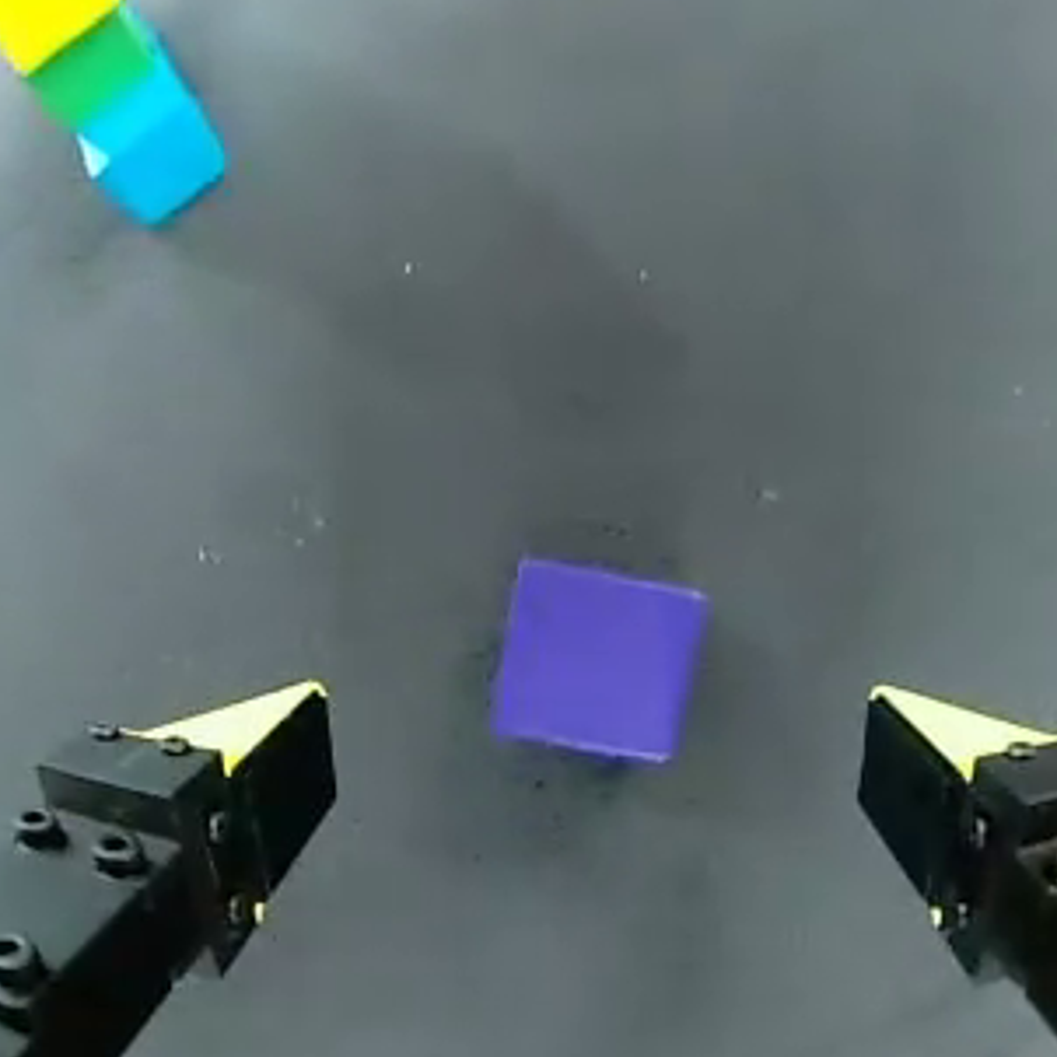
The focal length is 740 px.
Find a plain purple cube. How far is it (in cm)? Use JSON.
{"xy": [596, 673], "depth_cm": 11.4}
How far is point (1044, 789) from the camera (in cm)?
6.2
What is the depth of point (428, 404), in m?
0.159
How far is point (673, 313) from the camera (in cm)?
16.2
